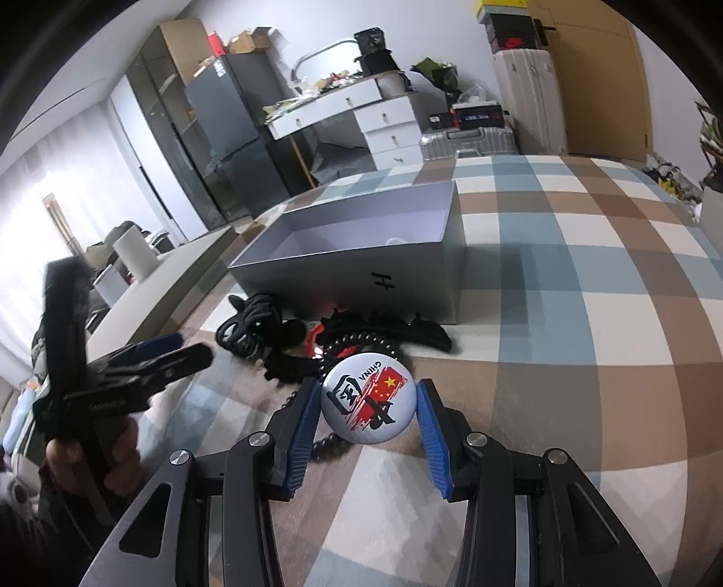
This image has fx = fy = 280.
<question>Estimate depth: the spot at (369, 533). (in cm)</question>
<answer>10 centimetres.</answer>
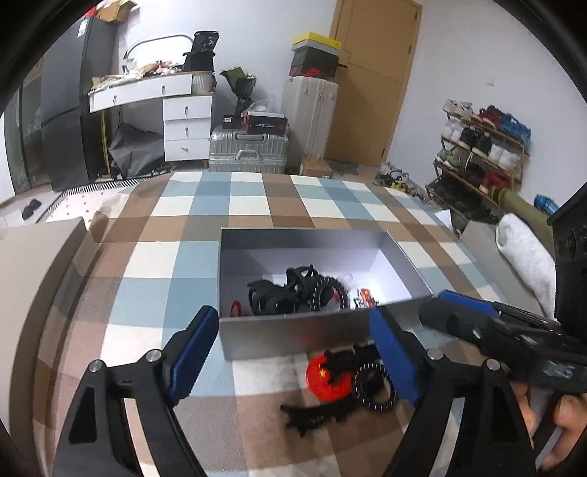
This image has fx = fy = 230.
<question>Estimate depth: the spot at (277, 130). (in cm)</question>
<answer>118 centimetres.</answer>
